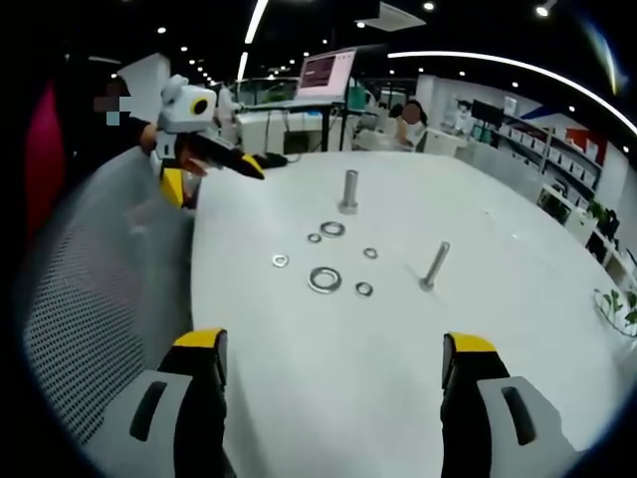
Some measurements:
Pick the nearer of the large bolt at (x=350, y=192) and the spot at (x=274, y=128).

The large bolt at (x=350, y=192).

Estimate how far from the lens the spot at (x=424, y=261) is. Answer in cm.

Roughly 25.3 centimetres.

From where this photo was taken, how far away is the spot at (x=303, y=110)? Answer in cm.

Roughly 64.3 centimetres.

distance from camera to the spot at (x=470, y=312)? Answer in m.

Roughly 0.187 metres.

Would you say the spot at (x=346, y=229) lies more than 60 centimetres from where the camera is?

No.

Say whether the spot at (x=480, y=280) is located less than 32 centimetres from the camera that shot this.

Yes.

